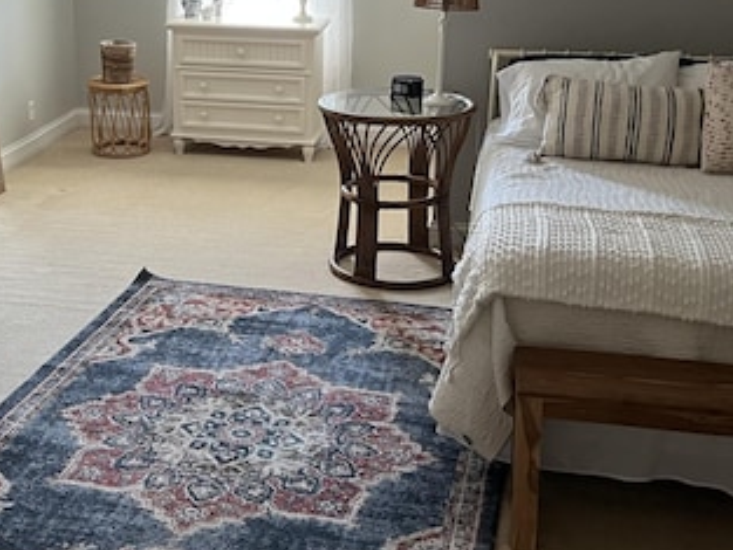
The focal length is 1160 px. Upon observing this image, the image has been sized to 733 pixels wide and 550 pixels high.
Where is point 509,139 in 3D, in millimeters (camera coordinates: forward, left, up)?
(4164, -505, 485)

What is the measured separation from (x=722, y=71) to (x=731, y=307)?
1.42m

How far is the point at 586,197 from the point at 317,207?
218cm

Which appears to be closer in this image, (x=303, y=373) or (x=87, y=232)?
(x=303, y=373)

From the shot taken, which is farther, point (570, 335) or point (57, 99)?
point (57, 99)

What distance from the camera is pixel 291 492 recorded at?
9.91 ft

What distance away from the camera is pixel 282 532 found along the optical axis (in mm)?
2845

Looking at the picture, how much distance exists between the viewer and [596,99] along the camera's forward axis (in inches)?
157

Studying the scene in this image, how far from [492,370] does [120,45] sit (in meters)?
3.80

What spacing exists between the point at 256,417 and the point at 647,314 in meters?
1.15

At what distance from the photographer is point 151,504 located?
293cm

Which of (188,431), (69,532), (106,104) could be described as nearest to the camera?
(69,532)

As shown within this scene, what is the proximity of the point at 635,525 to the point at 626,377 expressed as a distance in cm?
42

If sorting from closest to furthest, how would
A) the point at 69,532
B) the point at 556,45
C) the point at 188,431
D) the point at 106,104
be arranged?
the point at 69,532 < the point at 188,431 < the point at 556,45 < the point at 106,104

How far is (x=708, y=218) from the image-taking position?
3277 millimetres

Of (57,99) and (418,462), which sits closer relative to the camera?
(418,462)

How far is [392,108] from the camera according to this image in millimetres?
4311

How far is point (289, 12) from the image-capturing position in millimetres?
6448

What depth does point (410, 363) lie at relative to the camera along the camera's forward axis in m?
3.79

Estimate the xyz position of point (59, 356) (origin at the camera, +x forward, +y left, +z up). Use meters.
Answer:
(3.73, 1.00, -0.27)

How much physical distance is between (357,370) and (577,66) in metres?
1.52

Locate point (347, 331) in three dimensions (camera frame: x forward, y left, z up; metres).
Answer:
(4.03, 0.07, -0.19)

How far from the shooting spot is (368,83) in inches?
261
